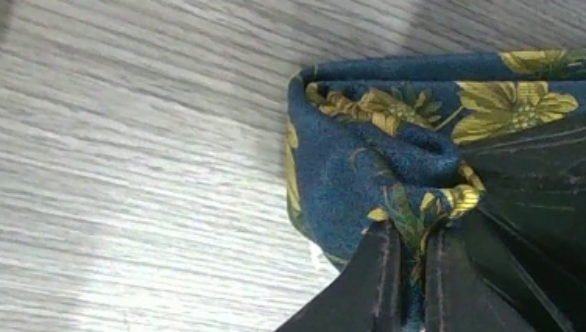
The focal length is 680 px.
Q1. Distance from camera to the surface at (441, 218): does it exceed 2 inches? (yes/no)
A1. Yes

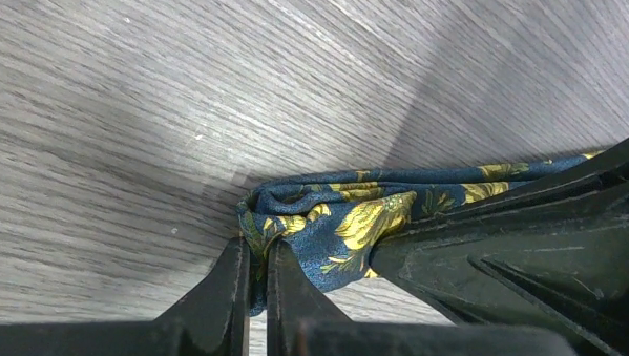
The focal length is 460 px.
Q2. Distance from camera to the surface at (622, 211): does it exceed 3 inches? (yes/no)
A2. Yes

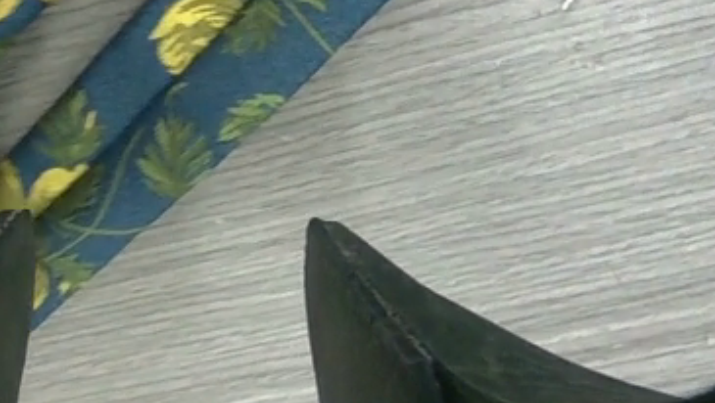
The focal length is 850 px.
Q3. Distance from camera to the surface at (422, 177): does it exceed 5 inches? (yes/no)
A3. Yes

